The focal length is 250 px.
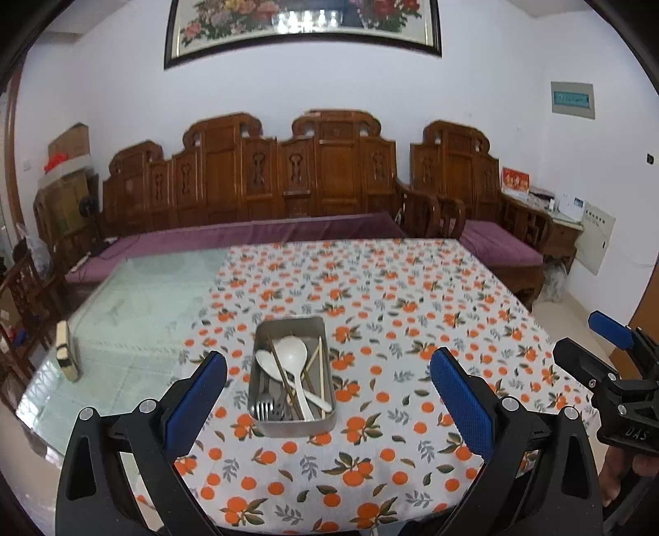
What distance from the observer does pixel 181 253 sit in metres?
0.83

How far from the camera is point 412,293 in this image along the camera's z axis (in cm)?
61.3

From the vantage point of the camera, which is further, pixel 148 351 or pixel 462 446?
pixel 148 351

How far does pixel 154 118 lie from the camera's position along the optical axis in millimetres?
1135

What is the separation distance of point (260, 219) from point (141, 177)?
951 millimetres

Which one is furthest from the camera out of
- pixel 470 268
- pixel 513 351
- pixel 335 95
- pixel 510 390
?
pixel 335 95

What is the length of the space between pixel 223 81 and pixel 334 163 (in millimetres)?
913

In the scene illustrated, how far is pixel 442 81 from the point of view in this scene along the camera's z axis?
1143 millimetres

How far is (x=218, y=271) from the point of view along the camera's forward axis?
71.4 cm

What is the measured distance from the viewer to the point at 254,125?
1.25 m

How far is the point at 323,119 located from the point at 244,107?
490 millimetres

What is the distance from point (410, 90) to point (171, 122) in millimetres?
1544

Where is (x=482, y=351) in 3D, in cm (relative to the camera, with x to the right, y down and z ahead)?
(31.5, 14.5, 43.6)

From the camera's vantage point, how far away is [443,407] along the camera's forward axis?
1.129 ft

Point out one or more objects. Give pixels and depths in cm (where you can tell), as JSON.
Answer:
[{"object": "desk", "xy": [156, 313], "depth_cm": 54.7}, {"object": "orange-print white tablecloth", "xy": [412, 297], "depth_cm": 59.9}, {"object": "rectangular stainless-steel tray", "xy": [293, 426], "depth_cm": 29.3}, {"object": "small tan block", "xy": [66, 352]}]

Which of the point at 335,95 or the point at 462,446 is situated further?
the point at 335,95

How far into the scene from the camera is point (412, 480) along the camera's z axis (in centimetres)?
24.8

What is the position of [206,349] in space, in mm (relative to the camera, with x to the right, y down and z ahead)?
(-246, 138, 456)
